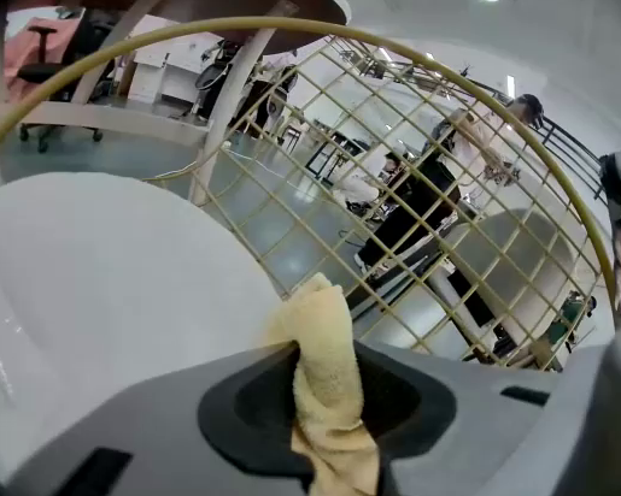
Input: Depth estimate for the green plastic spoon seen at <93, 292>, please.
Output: I can't find the green plastic spoon in this picture.
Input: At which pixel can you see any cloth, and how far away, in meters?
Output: <328, 390>, 0.082 metres
